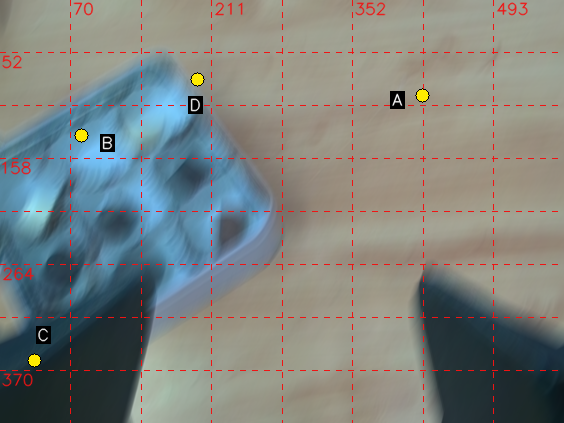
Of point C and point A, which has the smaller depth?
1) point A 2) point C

2)

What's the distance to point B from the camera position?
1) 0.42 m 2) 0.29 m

1)

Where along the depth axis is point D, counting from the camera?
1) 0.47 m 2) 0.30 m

1)

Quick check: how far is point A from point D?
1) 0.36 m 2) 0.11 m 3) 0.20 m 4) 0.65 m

3)

